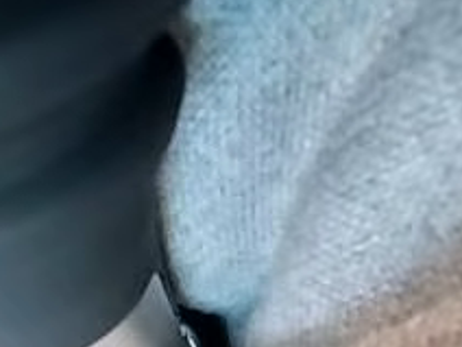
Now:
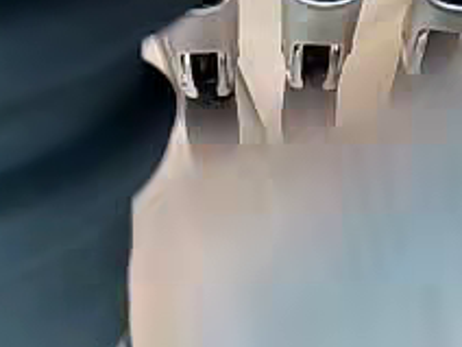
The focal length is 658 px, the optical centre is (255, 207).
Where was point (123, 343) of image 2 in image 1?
on the gripper
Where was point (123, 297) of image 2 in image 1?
on the gripper
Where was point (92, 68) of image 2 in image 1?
on the gripper
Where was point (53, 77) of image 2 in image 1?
on the gripper
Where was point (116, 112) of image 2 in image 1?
on the gripper
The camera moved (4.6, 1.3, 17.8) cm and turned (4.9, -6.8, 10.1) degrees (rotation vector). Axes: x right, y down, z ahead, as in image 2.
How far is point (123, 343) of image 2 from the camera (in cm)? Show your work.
In image 1: it moves with the camera, so can't triangulate
Depth ≈ 10.7 cm
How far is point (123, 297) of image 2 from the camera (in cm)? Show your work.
In image 1: it moves with the camera, so can't triangulate
Depth ≈ 9.6 cm
